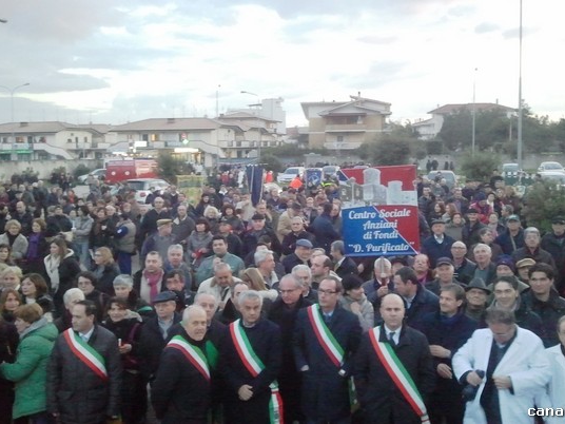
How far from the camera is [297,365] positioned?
19.4 feet

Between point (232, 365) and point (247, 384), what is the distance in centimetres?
19

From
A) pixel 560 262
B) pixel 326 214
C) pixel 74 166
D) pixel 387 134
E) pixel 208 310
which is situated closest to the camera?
pixel 208 310

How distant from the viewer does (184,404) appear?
549 centimetres

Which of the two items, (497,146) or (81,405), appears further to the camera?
(497,146)

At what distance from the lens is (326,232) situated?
12.1 meters

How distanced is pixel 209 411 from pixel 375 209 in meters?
3.11

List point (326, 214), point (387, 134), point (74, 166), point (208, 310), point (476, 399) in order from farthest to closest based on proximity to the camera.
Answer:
point (74, 166) > point (387, 134) > point (326, 214) > point (208, 310) > point (476, 399)

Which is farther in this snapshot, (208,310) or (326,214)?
(326,214)

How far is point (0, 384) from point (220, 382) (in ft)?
6.47

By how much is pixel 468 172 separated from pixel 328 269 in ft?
76.3

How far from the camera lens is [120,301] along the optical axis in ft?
21.5

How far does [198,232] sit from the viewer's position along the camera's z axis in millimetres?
11275

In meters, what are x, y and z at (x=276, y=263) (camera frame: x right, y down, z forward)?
(-0.08, 0.69, 9.77)

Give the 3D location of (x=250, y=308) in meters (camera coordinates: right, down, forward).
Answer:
(-0.26, 0.77, 5.76)

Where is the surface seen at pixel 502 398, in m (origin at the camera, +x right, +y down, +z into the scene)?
(1.53, 1.30, 5.01)

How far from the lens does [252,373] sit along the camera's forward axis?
5.76m

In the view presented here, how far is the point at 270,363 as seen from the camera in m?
5.79

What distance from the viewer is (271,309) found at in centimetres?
637

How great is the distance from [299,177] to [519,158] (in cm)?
995

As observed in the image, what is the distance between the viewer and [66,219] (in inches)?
549

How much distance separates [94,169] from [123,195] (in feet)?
129

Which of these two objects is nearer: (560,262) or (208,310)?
(208,310)
